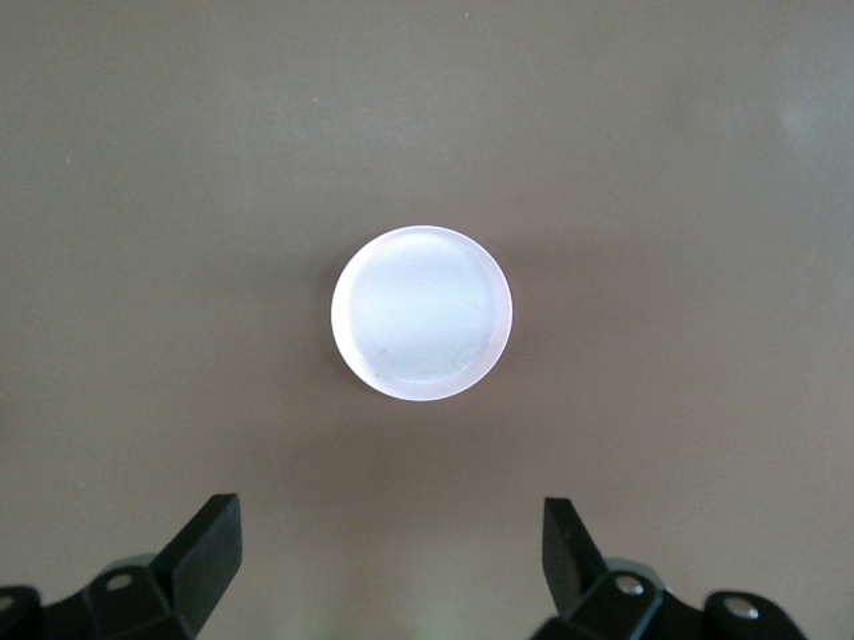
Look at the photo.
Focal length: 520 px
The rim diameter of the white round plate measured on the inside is 17.4 centimeters.
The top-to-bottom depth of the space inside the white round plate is 1.4 centimeters.
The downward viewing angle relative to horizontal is 75 degrees.
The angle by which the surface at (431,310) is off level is 1 degree.
